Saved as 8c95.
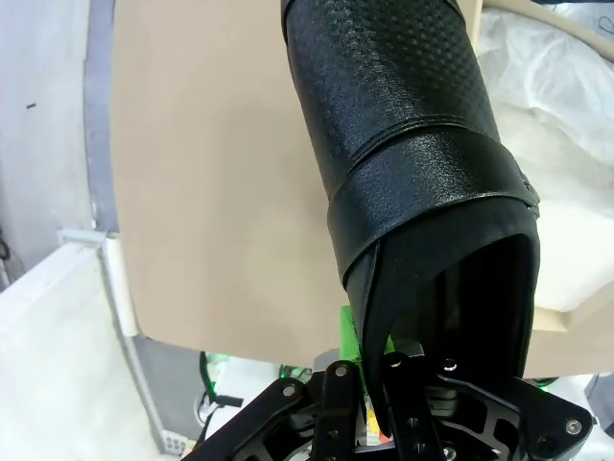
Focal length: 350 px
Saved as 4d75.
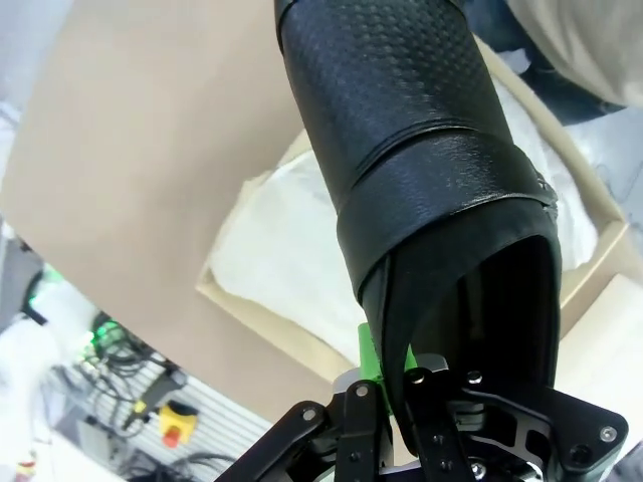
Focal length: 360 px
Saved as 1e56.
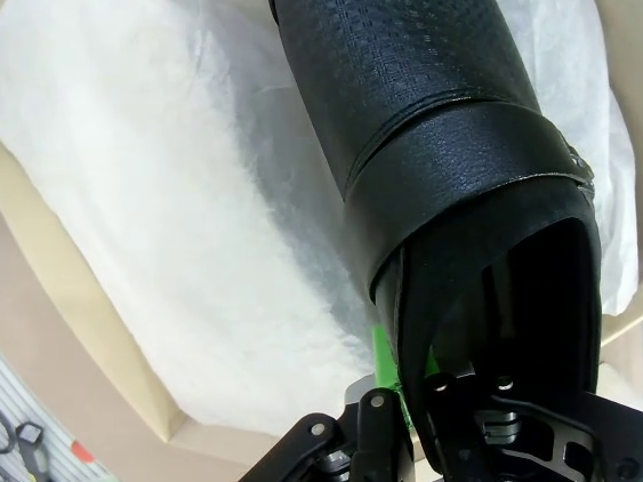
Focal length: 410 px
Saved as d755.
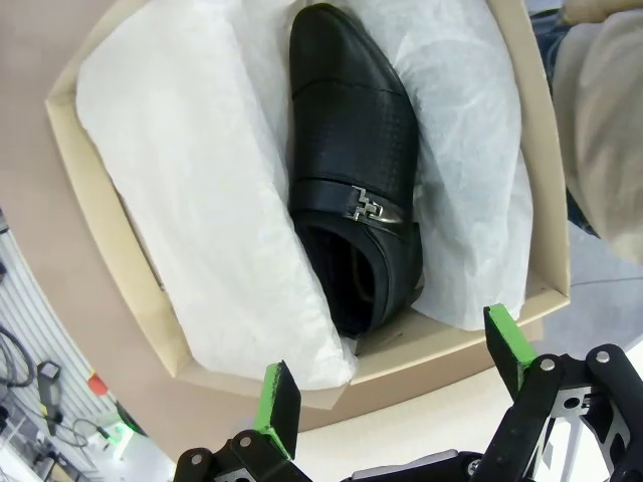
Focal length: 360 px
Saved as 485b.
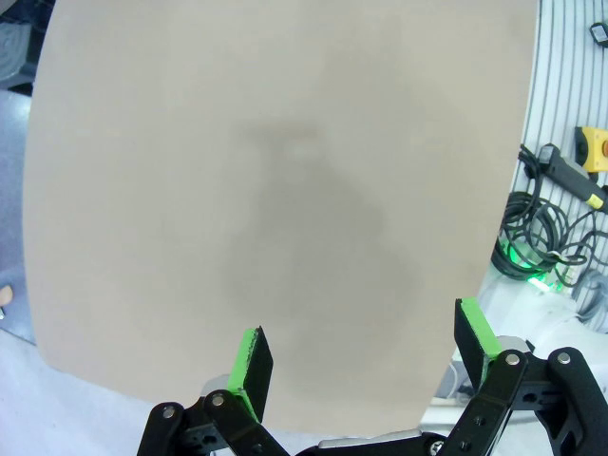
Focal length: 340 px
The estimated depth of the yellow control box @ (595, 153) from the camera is 43.4 centimetres.
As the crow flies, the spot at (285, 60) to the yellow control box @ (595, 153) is 53.3 centimetres.
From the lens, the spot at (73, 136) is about 32.5 centimetres away.
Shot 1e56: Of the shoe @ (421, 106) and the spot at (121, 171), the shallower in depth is the shoe @ (421, 106).
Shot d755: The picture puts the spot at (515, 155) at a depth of 25.0 centimetres.
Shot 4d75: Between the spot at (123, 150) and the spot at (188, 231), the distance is 15.0 centimetres.
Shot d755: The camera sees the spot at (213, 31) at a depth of 19.1 centimetres.
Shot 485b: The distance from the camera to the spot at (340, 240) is 37.2 centimetres.
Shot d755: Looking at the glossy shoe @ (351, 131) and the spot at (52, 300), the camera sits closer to the glossy shoe @ (351, 131).
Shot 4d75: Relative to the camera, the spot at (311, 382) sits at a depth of 54.1 centimetres.
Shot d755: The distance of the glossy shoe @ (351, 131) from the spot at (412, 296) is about 15.6 centimetres.
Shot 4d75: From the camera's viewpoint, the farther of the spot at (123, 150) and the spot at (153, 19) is the spot at (123, 150).
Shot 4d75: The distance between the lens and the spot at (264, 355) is 53.0 centimetres.
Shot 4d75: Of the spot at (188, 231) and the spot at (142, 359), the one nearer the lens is the spot at (188, 231).
